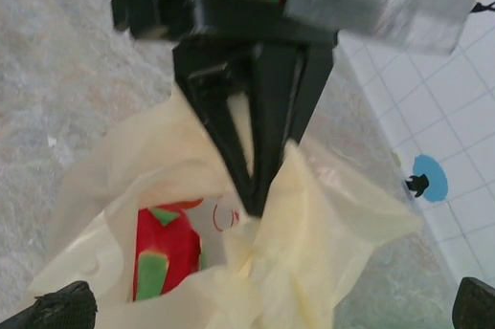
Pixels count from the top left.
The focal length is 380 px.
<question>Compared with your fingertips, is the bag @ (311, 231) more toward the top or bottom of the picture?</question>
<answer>Top.</answer>
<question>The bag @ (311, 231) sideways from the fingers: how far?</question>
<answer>0.015m to the right.</answer>
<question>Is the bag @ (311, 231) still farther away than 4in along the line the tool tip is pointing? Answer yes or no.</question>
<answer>No.</answer>
